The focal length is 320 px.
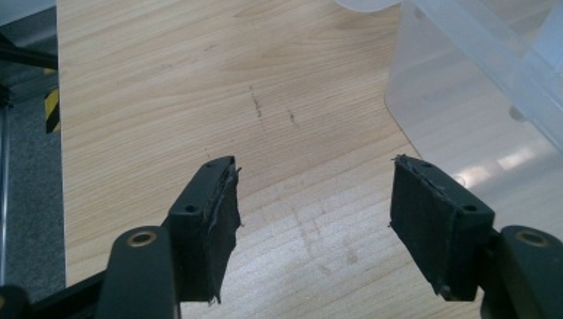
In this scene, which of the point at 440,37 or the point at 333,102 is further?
the point at 333,102

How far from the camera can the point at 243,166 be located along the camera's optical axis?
0.691 feet

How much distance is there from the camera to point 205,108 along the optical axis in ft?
0.775

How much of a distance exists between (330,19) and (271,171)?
14.0cm

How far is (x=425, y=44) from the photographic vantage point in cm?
14.9

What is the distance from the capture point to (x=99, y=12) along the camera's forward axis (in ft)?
0.998

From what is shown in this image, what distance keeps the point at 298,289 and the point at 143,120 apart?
167 mm

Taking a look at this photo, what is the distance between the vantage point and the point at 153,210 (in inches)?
8.12

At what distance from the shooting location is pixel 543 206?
12.4cm

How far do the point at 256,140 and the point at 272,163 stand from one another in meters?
0.022

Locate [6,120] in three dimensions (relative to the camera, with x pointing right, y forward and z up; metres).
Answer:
(-0.966, 1.105, 0.138)

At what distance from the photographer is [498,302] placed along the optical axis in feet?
0.215

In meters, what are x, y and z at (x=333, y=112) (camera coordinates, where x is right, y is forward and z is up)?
(0.036, 0.218, 0.032)

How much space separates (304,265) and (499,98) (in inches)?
4.87

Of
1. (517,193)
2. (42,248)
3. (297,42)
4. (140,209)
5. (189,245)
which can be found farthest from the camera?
(42,248)

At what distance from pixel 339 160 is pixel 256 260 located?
0.260 ft

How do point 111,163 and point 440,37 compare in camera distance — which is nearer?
point 440,37

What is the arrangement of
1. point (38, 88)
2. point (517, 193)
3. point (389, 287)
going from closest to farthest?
point (517, 193)
point (389, 287)
point (38, 88)

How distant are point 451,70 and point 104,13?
1.021ft

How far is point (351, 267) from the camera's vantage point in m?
0.174

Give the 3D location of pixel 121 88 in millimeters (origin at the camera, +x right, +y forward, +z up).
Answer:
(-131, 258, 58)

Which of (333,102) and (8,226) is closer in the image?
(333,102)

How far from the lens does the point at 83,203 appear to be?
21.6 centimetres
